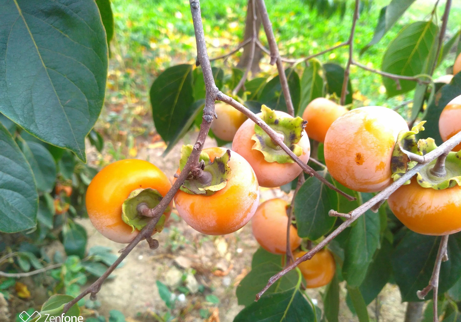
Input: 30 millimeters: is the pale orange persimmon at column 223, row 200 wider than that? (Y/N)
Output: Y
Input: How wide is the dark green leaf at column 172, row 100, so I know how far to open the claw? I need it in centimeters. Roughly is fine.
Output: 5 centimeters or so.
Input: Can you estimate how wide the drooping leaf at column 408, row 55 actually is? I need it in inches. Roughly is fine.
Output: Just about 2 inches.
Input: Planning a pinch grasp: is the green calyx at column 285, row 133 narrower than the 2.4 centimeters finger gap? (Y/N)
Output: N
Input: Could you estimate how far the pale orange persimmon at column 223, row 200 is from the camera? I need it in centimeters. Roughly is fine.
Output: 25 centimeters, roughly.
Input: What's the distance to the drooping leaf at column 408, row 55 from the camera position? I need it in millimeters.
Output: Depth: 473 millimeters.
